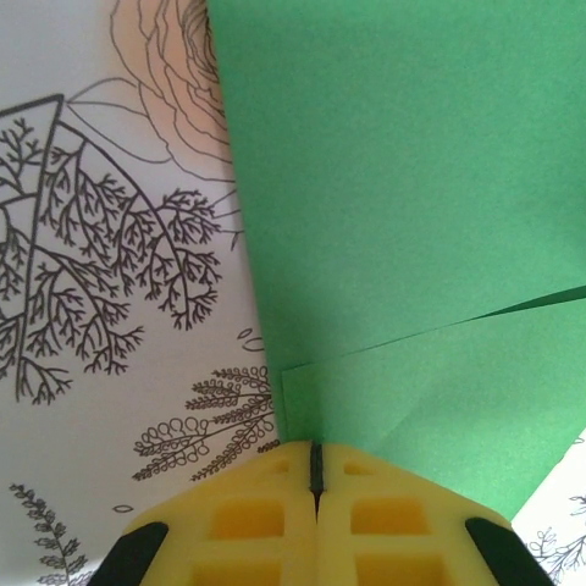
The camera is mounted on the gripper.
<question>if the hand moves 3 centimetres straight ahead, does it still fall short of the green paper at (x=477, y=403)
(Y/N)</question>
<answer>N.</answer>
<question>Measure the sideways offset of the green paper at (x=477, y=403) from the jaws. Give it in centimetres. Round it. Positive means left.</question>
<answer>-3</answer>
